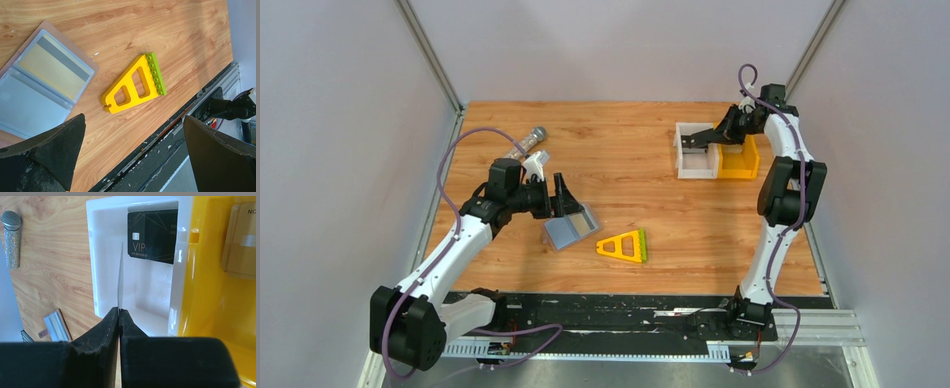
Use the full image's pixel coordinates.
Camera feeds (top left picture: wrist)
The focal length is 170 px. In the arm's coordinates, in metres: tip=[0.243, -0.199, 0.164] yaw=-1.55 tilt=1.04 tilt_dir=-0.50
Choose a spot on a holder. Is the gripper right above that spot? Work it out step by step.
Holder: pixel (135, 84)
Where the gripper would land: (71, 104)
Gap right in the image ≈ 0.136 m
Gap up in the image ≈ 0.035 m
Image right, in the arm's axes = (cos(yaw), sin(yaw)) = (cos(-1.55), sin(-1.55)) = (0.021, -1.000)
Image up, in the arm's axes = (-sin(yaw), cos(yaw)) = (1.000, 0.021)
Move = gap right · image right + gap up · image up = 0.136 · (0.021, -1.000) + 0.035 · (1.000, 0.021) = (0.038, -0.135) m
Goal = tip + move = (0.243, -0.199) + (0.038, -0.135) = (0.281, -0.334) m
Length of the move = √(0.038² + (-0.135)²) = 0.140 m
Lined up (within 0.02 m)? 0.140 ≥ 0.02, so no
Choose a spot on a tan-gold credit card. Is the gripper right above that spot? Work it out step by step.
Tan-gold credit card: pixel (53, 70)
Where the gripper would land: (71, 104)
Gap right in the image ≈ -0.026 m
Gap up in the image ≈ 0.050 m
Image right, in the arm's axes = (cos(yaw), sin(yaw)) = (cos(-1.55), sin(-1.55)) = (0.021, -1.000)
Image up, in the arm's axes = (-sin(yaw), cos(yaw)) = (1.000, 0.021)
Move = gap right · image right + gap up · image up = -0.026 · (0.021, -1.000) + 0.050 · (1.000, 0.021) = (0.049, 0.027) m
Goal = tip + move = (0.243, -0.199) + (0.049, 0.027) = (0.292, -0.172) m
Length of the move = √(0.049² + 0.027²) = 0.056 m
Lined up (within 0.02 m)? 0.056 ≥ 0.02, so no
